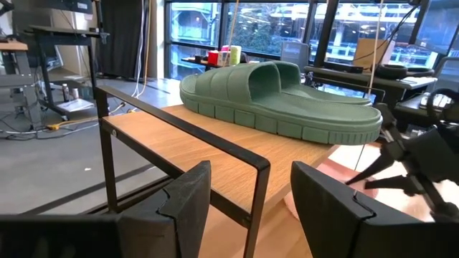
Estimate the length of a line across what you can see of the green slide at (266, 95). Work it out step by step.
Physical size: about 20.9 cm
Edges: (188, 76), (380, 125)
Apparent size = sqrt((380 - 188)^2 + (125 - 76)^2) = 198 px
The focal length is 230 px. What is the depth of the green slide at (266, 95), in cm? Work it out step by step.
Distance = focal length * physical size / apparent size = 230 * 20.9 / 198 = 24.3 cm
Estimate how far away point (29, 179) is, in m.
1.648
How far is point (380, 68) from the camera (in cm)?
92.4
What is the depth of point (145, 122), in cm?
22.9
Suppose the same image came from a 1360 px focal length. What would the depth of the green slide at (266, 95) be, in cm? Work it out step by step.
Distance = focal length * physical size / apparent size = 1360 * 20.9 / 198 = 143.6 cm
